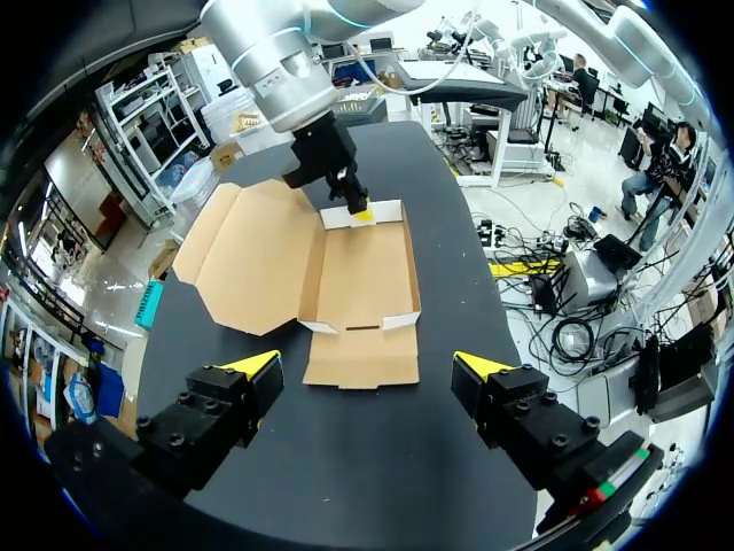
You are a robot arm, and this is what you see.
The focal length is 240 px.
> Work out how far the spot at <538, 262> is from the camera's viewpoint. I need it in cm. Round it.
The depth is 110 cm.
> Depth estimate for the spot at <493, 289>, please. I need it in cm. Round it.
Maybe 31 cm.
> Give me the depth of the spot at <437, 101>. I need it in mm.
Its depth is about 1018 mm.
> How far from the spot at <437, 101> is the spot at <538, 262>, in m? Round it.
Just about 1.02 m.
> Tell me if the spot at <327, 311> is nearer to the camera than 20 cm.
no
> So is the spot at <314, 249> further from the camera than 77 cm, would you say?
no
